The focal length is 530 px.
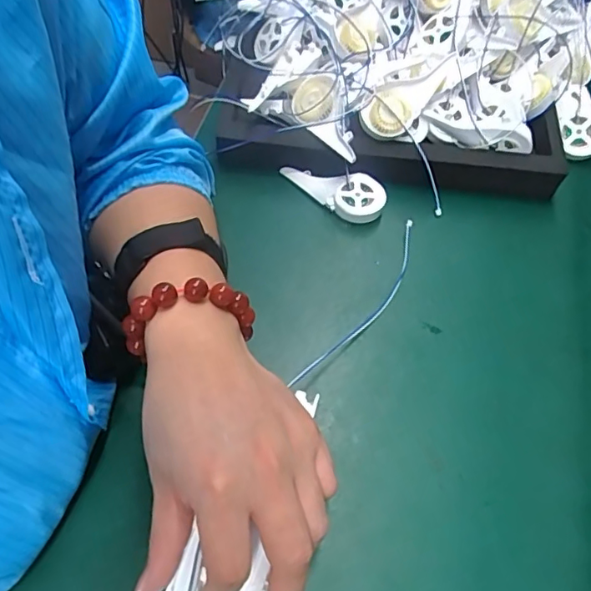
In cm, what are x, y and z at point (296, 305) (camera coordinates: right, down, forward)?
(0.1, 0.7, 39.8)

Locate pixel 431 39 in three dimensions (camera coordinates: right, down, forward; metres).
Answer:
(0.124, -0.233, 0.481)

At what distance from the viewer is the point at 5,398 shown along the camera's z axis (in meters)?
0.265

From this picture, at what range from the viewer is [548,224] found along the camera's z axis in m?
0.450

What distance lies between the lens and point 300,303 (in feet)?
1.308

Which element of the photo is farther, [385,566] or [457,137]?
[457,137]

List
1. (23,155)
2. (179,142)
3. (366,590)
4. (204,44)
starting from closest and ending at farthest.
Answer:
(23,155)
(366,590)
(179,142)
(204,44)

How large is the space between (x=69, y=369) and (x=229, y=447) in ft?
0.290

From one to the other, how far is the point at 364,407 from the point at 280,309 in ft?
0.310

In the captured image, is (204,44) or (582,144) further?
(204,44)

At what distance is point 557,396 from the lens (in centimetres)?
37.4

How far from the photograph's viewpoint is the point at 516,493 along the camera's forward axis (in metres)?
0.335

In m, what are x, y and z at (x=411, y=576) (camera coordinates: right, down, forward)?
(0.067, 0.162, 0.305)

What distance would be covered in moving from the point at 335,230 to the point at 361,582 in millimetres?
260

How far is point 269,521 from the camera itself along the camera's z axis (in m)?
0.246

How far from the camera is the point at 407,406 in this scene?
1.200ft

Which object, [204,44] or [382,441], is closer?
[382,441]

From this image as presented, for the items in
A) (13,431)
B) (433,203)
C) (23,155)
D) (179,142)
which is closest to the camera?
(23,155)

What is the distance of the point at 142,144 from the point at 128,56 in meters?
0.054

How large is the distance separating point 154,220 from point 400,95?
233 millimetres

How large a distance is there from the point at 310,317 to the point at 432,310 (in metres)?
0.094

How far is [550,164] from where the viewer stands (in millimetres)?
443

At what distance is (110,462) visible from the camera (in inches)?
13.15
